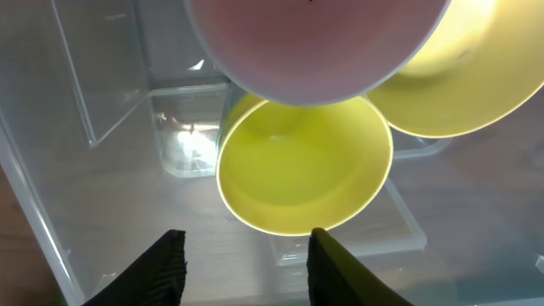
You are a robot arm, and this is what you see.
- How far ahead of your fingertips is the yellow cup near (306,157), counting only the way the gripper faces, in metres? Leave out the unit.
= 0.09
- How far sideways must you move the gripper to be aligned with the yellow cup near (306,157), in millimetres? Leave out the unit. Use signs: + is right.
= 40
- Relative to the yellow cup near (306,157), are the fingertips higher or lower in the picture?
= lower
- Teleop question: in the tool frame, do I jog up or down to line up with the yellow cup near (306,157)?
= down
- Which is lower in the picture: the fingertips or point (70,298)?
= point (70,298)
